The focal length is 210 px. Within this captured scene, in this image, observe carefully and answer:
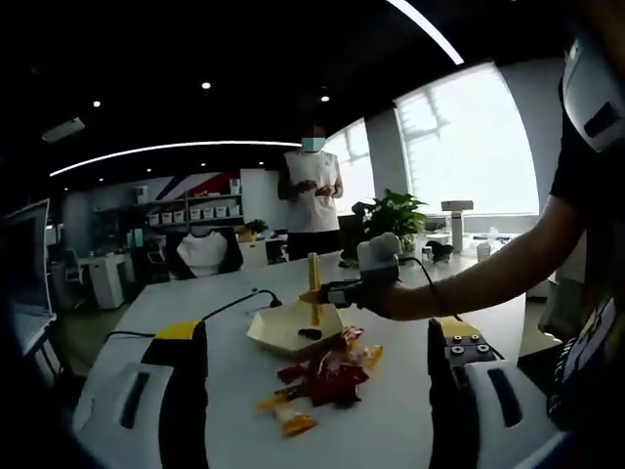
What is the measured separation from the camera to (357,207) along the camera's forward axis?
102.4 cm

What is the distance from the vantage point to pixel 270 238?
3.041 metres

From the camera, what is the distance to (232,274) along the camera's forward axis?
1005 mm

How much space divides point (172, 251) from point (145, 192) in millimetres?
4322

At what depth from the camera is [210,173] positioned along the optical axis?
14.919ft

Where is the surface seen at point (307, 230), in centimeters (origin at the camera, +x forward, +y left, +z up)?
(138.6, 7.8, 1.0)

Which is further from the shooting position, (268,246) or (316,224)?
(268,246)

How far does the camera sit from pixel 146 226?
11.723ft

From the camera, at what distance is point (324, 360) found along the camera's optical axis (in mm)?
286

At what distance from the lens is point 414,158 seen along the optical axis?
2398mm

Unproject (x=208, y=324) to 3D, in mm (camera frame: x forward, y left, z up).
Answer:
(446, 292, -247)

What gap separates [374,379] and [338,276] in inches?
23.76

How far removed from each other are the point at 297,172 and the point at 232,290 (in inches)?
36.33

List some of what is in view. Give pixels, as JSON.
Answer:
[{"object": "tabletop", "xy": [234, 411]}]

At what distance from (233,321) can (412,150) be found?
276.2cm

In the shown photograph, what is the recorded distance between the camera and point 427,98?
1.969 m

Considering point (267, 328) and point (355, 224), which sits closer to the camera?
point (267, 328)

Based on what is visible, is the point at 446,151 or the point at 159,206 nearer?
the point at 446,151
